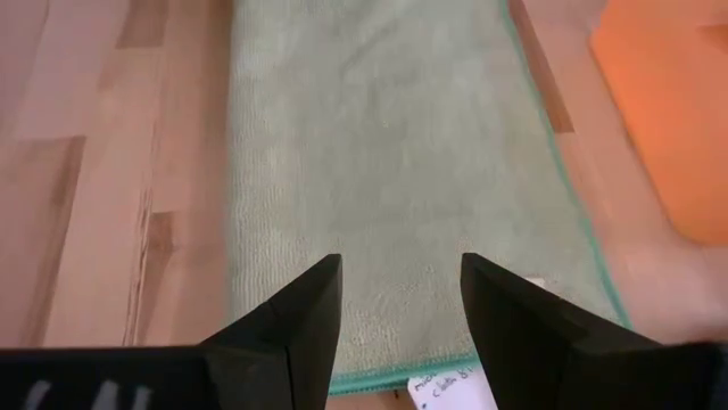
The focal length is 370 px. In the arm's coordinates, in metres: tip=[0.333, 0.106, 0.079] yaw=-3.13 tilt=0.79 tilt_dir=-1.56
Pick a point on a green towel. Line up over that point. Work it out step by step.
Green towel: at (398, 174)
Spot straight below the gripper: (390, 314)
Gap right in the picture ≈ 0.006 m
Gap up in the picture ≈ 0.080 m
Picture right, in the arm's axes = (cos(yaw), sin(yaw)) = (cos(-3.13), sin(-3.13)) = (-1.000, -0.012)
Picture up, in the arm's axes = (-sin(yaw), cos(yaw)) = (0.012, -1.000)
Move = gap right × picture right + gap up × picture up = 0.006 × (-1.000, -0.012) + 0.080 × (0.012, -1.000) = (-0.005, -0.080) m
Goal = tip + move = (0.333, 0.106) + (-0.005, -0.080) = (0.328, 0.026) m
Distance to move = √((-0.005)² + (-0.080)²) = 0.080 m
Lined up to begin with (within 0.02 m)? 0.080 ≥ 0.02, so no
